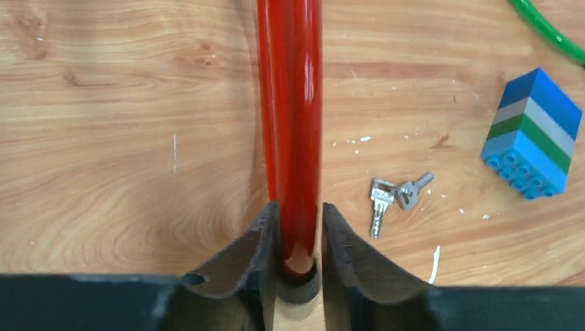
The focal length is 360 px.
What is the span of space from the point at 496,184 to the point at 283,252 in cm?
25.7

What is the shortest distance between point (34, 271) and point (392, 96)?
25.1 cm

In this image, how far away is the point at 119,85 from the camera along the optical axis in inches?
8.10

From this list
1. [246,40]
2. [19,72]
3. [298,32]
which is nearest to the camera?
[298,32]

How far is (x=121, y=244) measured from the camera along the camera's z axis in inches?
7.38

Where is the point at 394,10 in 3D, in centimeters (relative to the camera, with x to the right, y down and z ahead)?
(8.6, -13.2, 30.3)

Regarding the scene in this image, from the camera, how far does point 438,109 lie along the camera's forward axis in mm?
296

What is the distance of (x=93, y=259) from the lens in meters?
0.181

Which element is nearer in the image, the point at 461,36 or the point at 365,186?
the point at 365,186

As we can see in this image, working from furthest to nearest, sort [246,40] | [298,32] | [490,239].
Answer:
[490,239] > [246,40] > [298,32]

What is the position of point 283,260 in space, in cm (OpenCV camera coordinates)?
(-0.3, 3.2, 12.1)

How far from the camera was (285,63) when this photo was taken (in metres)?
0.084

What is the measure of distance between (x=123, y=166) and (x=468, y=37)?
0.316 meters

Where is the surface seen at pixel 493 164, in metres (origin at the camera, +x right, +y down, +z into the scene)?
(0.169, -0.001, 0.296)

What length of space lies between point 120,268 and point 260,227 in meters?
0.110

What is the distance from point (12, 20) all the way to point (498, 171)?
1.151 ft

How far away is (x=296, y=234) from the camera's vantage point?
0.111 metres

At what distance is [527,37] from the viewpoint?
371 mm

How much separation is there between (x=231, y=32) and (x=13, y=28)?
117 mm

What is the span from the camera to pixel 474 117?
311 mm

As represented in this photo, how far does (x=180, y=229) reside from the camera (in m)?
0.200

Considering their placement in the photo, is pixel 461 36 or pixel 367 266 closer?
pixel 367 266

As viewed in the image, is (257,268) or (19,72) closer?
(257,268)
